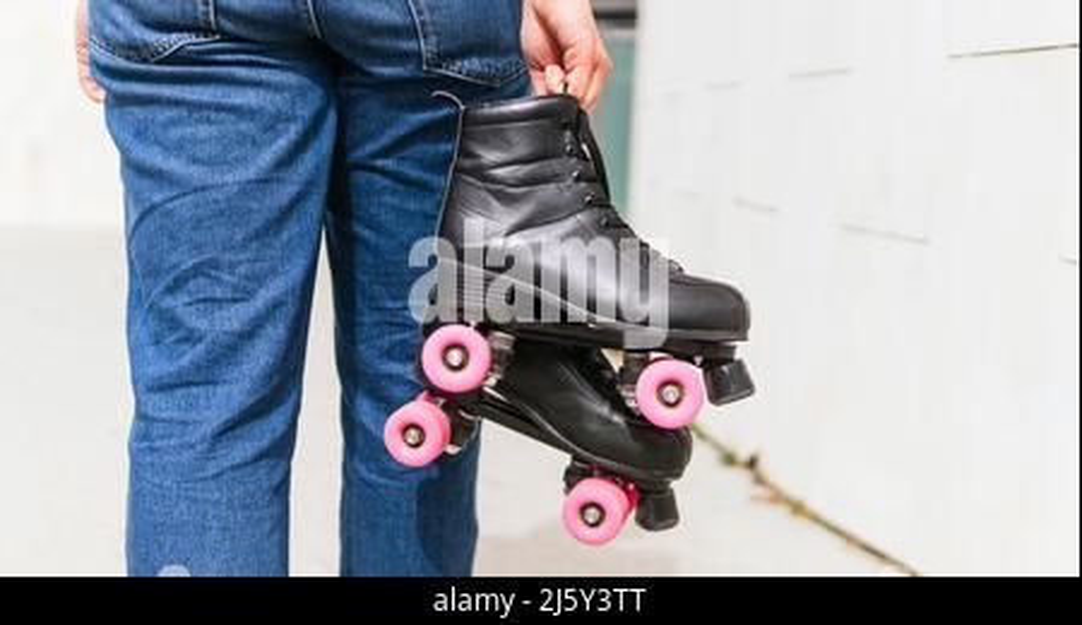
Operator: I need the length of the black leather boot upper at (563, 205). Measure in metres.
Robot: ~0.29 metres
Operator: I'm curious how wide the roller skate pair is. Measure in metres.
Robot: ~0.31 metres
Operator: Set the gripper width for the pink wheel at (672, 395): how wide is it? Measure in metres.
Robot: ~0.06 metres
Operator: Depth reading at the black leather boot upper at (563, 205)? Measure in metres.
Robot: ~1.63 metres
